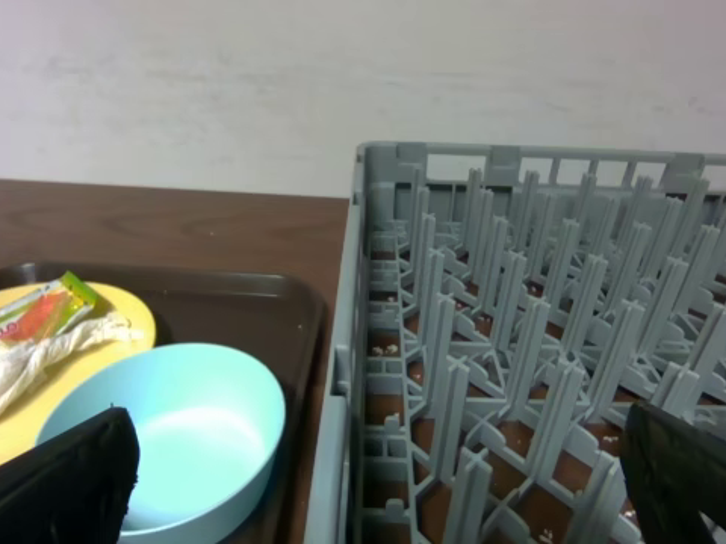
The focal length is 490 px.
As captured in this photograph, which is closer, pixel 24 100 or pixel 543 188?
pixel 543 188

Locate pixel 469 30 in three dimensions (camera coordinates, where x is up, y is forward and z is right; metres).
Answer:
(0.256, 0.516, 0.113)

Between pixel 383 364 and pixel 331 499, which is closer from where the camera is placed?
pixel 331 499

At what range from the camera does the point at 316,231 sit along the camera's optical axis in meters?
0.54

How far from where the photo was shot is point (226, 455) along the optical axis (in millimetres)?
281

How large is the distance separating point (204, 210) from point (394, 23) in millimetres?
295

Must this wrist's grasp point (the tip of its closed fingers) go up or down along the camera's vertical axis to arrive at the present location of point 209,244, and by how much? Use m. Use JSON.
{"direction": "up", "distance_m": 0.063}

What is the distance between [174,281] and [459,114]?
1.168ft

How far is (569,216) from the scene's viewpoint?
1.624ft

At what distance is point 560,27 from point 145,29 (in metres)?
0.45

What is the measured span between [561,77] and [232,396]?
47.7cm

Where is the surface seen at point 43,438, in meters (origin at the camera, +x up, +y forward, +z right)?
(-0.080, 0.234, -0.152)

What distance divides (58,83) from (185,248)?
0.918 ft

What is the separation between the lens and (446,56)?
1.737 ft

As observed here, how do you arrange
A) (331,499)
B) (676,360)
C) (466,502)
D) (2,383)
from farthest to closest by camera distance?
(676,360) > (2,383) > (466,502) > (331,499)

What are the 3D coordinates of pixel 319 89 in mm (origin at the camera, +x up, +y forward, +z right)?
(206, 555, -48)

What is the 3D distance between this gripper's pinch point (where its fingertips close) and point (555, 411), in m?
0.17

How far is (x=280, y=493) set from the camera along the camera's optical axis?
0.26 meters

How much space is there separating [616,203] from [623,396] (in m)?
0.22

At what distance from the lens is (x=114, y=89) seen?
0.57 metres

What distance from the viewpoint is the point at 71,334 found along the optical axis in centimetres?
34.7

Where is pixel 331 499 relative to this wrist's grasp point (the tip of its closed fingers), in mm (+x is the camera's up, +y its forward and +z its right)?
(-38, 61, -11)

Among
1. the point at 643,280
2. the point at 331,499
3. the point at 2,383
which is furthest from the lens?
the point at 643,280

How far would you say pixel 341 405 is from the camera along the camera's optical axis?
193 millimetres

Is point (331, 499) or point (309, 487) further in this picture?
point (309, 487)

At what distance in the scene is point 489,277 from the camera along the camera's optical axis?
39.0cm

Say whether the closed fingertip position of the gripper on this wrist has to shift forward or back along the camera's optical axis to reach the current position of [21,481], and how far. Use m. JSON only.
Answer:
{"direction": "back", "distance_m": 0.027}
